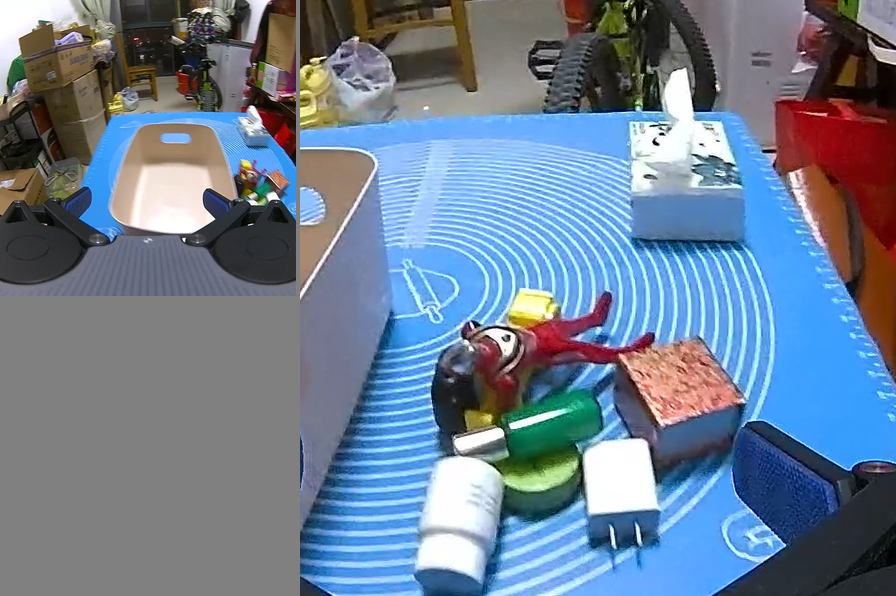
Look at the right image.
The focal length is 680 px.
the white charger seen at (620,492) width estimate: 1.4 in
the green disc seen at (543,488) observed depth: 12.8 in
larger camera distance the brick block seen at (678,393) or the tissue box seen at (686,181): the tissue box
